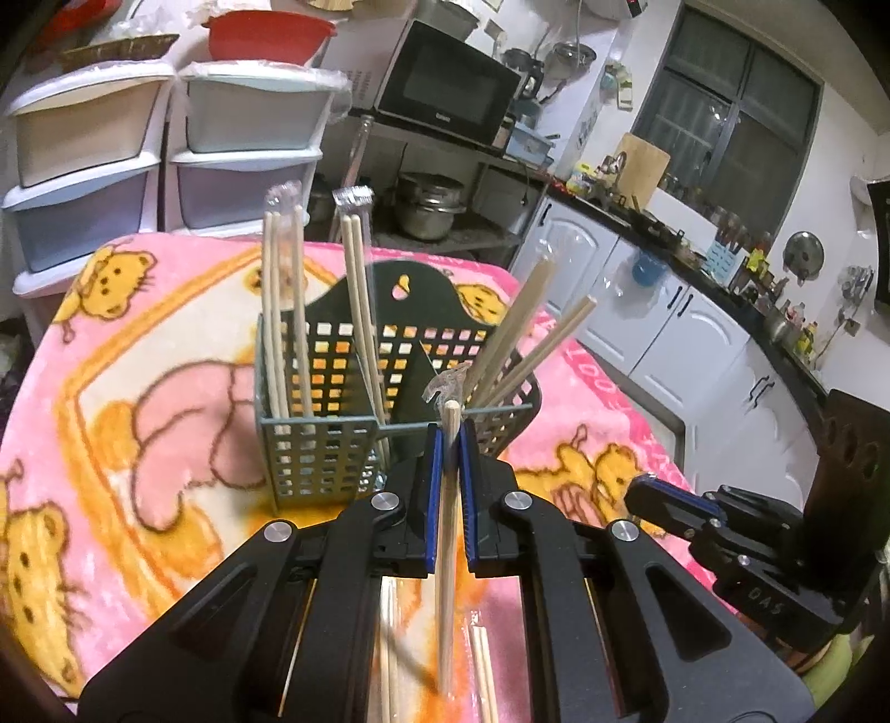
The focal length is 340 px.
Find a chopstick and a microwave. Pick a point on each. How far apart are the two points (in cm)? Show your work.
Chopstick: pixel (489, 362), depth ≈ 25.2 cm
Microwave: pixel (437, 81), depth ≈ 63.2 cm
Offset across the image ≈ 66.3 cm
Depth offset = 63.2 − 25.2 = 38.0 cm
Total distance = √(offset across the image² + depth offset²) = √(66.3² + 38.0²) = 76.4 cm
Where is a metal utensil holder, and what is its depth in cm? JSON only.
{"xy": [322, 457], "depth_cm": 18.1}
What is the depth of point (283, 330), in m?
0.193
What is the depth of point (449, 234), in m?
1.254
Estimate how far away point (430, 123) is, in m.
0.712
